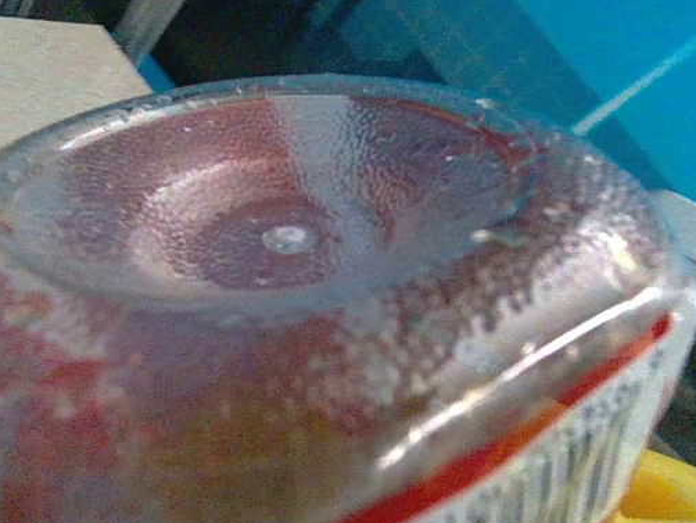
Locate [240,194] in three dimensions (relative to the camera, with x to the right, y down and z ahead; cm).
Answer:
(-2.0, -1.2, 9.7)

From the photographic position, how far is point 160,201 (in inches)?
3.61

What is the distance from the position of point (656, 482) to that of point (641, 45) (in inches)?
23.16

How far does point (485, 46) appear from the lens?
598mm

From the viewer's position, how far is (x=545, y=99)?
1.933 feet

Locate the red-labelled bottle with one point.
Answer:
[289,326]

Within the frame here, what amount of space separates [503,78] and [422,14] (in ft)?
0.40

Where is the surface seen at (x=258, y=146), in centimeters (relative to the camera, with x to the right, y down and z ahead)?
(-1.8, -2.3, 10.6)

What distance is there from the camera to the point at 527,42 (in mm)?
579

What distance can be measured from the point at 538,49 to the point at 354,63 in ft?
0.71

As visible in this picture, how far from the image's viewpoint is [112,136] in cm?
9.8

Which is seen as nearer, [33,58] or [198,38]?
[33,58]

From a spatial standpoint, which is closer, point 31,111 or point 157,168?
point 157,168

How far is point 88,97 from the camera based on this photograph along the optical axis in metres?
0.62

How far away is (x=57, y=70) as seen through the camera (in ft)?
2.02

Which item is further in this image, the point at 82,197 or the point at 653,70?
the point at 653,70

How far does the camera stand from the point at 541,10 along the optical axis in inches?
22.21
